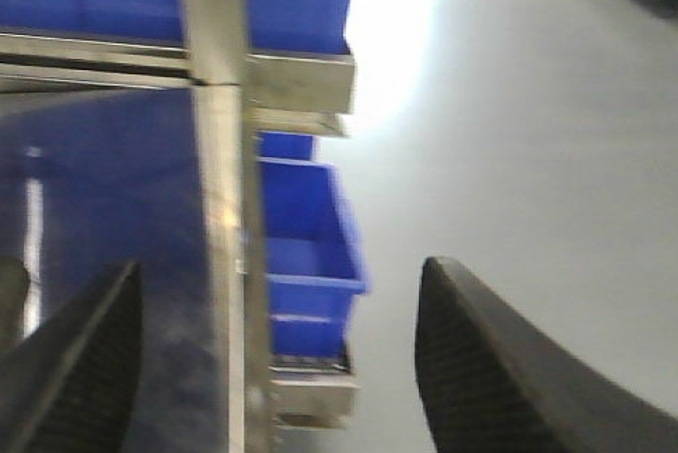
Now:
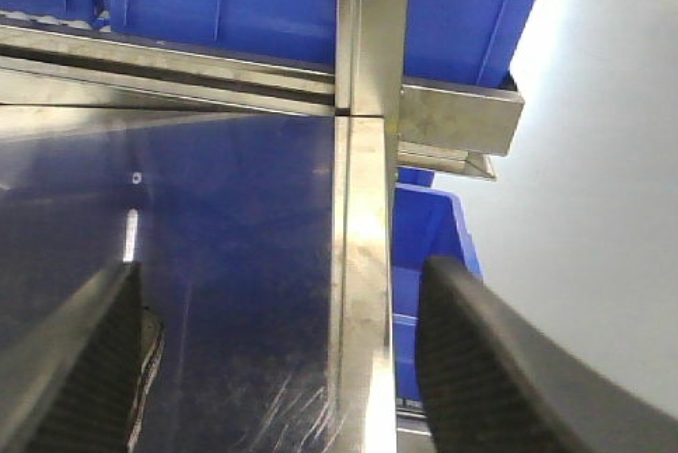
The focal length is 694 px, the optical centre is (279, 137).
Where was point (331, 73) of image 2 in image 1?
[185, 49]
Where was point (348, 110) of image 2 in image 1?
[203, 80]
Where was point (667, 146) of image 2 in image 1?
[524, 110]
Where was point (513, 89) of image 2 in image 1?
[347, 52]
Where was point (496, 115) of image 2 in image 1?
[337, 78]
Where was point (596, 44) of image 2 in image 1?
[460, 24]
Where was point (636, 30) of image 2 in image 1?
[495, 9]
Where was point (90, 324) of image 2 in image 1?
on the gripper
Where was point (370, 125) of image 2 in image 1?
[225, 92]
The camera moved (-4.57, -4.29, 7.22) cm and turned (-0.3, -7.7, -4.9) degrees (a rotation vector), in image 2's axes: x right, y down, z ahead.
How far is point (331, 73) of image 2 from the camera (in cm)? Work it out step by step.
Same point in image 1: (185, 49)
Lens distortion: small
With the camera's turn undone = (185, 49) rotated by (0.3, 7.7, 4.9) degrees = (287, 42)
Parallax in x = 287 − 331 = -44 px
Pixels from centre = 287 − 279 = 8 px
Depth = (focal length × move right − pixels from centre × move ahead) ÷ parallax = (694 × (-4.57) − 8 × 7.22) ÷ (-44) = (-3171.58 − 57.76) ÷ (-44) = -3229.34 ÷ (-44) = 73.4 cm
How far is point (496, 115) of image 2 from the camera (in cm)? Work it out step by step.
Same point in image 1: (337, 78)
Lens distortion: small
With the camera's turn undone = (337, 78) rotated by (0.3, 7.7, 4.9) degrees = (438, 82)
Parallax in x = 438 − 496 = -58 px
Pixels from centre = 438 − 279 = 159 px
Depth = (focal length × move right − pixels from centre × move ahead) ÷ parallax = (694 × (-4.57) − 159 × 7.22) ÷ (-58) = (-3171.58 − 1147.98) ÷ (-58) = -4319.56 ÷ (-58) = 74.5 cm
